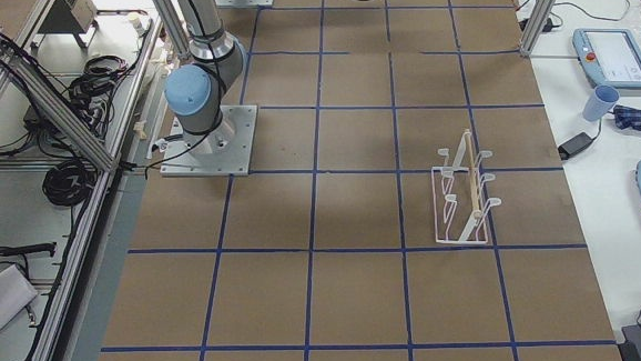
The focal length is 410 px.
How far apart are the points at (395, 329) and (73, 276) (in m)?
1.484
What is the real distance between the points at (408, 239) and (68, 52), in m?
2.366
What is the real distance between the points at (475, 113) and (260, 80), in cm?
70.7
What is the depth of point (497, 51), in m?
1.415
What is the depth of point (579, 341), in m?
0.947
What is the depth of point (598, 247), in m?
1.144
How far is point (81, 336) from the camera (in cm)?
173.4
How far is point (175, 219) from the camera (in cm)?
111.0
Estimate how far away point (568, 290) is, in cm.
100.3
